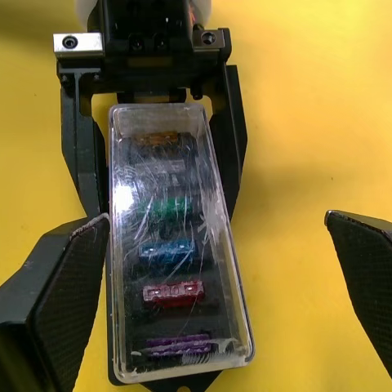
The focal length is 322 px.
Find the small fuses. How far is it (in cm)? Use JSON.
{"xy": [170, 291], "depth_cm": 10.9}
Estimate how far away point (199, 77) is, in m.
0.15
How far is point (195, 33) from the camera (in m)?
0.13
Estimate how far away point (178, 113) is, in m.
0.13
